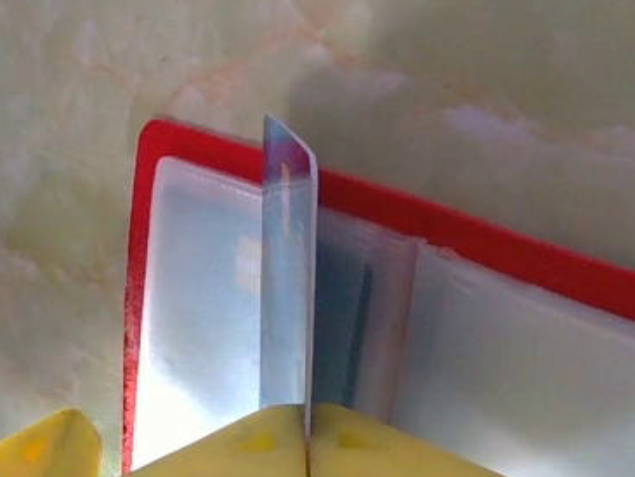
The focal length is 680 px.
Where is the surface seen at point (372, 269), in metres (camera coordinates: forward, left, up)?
(0.117, -0.009, -0.005)

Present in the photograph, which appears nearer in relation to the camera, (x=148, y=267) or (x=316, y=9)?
(x=316, y=9)

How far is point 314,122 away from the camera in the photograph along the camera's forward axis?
0.412ft

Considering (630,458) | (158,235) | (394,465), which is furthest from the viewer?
(158,235)

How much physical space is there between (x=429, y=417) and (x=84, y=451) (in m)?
0.075

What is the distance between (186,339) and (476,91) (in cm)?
8.5

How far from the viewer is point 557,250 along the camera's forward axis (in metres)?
0.102

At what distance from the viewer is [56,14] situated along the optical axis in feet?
0.552

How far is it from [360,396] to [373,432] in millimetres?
40

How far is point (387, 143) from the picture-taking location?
0.117 m

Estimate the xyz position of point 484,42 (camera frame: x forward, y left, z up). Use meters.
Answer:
(0.102, -0.026, 0.030)

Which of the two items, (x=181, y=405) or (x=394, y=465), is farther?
(x=181, y=405)

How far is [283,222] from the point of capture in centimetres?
12.1

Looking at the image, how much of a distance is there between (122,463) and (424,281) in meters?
0.118

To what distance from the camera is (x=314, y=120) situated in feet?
0.411

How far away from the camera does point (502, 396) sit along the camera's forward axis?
0.352 feet

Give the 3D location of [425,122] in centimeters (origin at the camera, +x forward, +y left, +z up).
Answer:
(11.2, -1.8, 1.9)

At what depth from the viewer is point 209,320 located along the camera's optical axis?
0.480 ft

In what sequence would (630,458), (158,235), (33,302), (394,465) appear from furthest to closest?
(33,302), (158,235), (630,458), (394,465)

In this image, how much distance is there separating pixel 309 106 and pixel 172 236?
1.82 inches

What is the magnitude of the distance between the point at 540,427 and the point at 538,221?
31 mm

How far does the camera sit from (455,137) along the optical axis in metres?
0.109

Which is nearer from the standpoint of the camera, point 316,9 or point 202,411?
point 316,9
